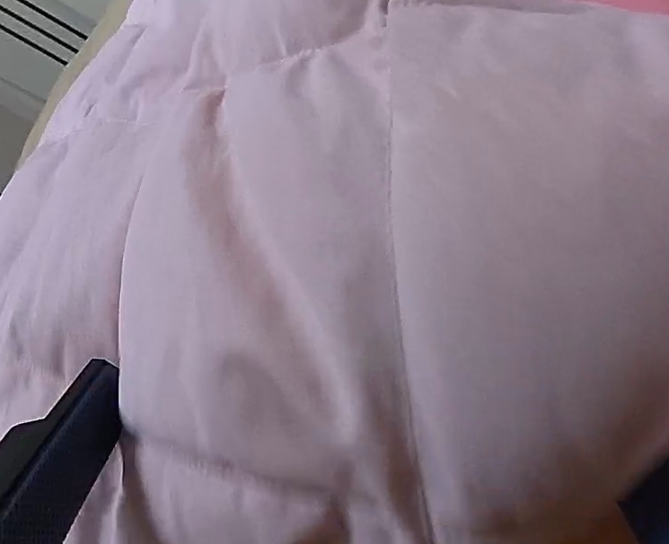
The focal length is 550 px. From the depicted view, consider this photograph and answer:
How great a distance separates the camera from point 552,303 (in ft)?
0.184

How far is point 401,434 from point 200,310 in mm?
35

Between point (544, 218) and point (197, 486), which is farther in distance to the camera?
point (197, 486)

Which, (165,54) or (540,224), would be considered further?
(165,54)

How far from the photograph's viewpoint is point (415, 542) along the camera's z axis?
0.217ft

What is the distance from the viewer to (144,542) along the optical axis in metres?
0.084

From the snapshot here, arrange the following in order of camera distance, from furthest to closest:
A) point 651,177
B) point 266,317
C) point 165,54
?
point 165,54, point 266,317, point 651,177

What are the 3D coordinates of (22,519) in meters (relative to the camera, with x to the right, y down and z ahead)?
(-0.047, 0.039, 0.069)

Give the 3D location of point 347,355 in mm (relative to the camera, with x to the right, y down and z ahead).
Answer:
(1, 10, 66)

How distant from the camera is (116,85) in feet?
0.527

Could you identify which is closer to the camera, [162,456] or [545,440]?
[545,440]

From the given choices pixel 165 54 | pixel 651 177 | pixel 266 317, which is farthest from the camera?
pixel 165 54

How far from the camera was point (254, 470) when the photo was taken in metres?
0.074

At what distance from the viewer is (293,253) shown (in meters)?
0.074

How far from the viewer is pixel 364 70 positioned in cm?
7.6

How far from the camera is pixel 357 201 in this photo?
6.9 centimetres

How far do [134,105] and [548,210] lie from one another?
12.8cm

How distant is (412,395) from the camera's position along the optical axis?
0.063 metres

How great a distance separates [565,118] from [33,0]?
3349 mm

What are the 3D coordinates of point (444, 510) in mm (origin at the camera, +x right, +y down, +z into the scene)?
(13, 29, 62)

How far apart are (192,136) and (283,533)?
0.068 metres

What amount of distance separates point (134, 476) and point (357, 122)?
7.0cm
